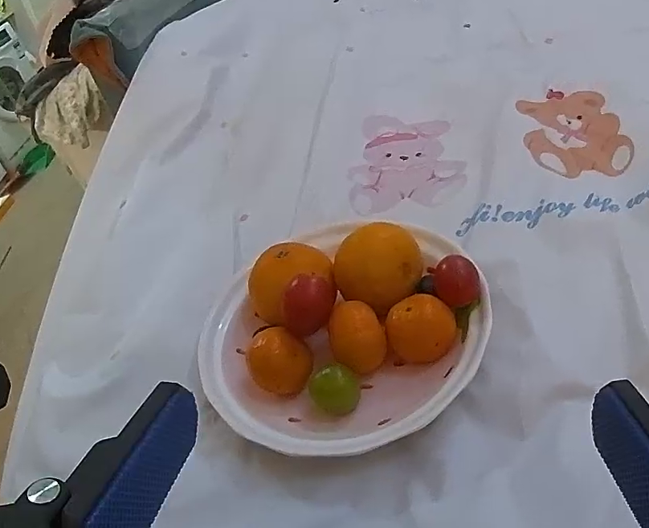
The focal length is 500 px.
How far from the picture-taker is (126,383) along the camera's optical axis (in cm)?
34.1

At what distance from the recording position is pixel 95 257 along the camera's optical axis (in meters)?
0.451

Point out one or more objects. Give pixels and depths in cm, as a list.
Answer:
- white plate (334, 448): 25.4 cm
- green fruit (334, 388): 28.6 cm

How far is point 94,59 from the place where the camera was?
0.565m

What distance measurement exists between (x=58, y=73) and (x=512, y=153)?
0.889 m

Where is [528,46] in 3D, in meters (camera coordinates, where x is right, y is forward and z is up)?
(0.244, 0.530, 0.269)

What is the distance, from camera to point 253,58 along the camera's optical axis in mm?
688

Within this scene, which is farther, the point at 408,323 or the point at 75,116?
the point at 75,116

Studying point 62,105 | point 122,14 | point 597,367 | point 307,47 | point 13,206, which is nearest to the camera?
point 597,367

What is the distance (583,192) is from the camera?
348 mm

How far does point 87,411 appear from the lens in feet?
1.075

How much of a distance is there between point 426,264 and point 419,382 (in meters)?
0.097

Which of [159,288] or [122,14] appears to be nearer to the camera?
[159,288]

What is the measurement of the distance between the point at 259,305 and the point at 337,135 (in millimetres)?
244

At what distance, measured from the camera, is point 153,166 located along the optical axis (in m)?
0.521

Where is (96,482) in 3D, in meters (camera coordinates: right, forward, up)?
(-0.042, 0.076, -0.039)

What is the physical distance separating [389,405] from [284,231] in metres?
0.193

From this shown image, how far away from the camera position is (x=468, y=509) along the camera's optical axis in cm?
22.4
